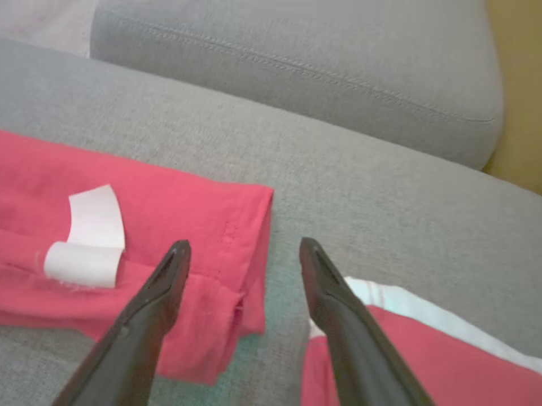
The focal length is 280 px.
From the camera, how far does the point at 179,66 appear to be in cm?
33.3

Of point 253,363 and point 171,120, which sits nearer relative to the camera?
point 253,363

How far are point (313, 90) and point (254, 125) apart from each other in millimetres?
144

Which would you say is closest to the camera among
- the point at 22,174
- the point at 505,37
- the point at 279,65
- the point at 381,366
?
the point at 381,366

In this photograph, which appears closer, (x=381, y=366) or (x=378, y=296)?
(x=381, y=366)

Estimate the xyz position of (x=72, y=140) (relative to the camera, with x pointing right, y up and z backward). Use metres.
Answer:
(-0.126, 0.041, -0.166)

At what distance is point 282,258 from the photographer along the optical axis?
0.15 m

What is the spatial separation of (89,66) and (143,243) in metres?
0.20

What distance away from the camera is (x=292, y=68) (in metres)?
0.32

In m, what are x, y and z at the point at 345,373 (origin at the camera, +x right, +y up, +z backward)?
(0.018, -0.042, -0.067)

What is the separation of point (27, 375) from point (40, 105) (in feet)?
0.57

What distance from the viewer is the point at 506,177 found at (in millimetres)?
375

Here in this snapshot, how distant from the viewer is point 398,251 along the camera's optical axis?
173 mm

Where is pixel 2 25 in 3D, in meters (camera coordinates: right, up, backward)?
(-0.817, 0.550, -0.768)

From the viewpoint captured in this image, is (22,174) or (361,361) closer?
(361,361)

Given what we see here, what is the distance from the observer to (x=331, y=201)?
0.603ft

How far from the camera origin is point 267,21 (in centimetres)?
32.8

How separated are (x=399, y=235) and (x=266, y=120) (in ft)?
0.42

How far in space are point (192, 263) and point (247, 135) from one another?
0.12 meters

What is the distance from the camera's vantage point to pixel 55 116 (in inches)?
6.90

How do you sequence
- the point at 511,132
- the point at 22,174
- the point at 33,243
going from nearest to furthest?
the point at 33,243 → the point at 22,174 → the point at 511,132

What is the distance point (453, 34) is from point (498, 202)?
0.853 feet

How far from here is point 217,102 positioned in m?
0.23
